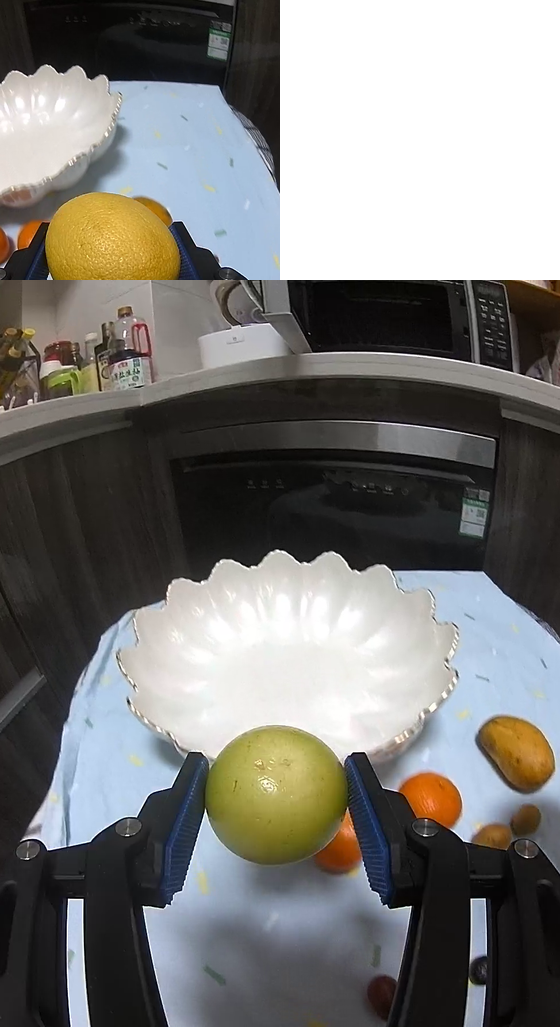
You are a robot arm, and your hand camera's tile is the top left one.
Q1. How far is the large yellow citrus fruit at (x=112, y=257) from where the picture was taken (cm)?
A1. Depth: 7.0cm.

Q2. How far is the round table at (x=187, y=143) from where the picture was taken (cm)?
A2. Depth: 33.8cm.

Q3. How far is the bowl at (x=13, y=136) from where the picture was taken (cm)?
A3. Depth: 34.2cm.

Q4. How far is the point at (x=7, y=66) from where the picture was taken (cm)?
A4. Depth: 66.7cm.

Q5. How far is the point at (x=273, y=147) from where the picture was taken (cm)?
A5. Depth: 54.1cm.

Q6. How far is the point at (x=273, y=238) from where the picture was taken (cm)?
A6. Depth: 21.5cm.

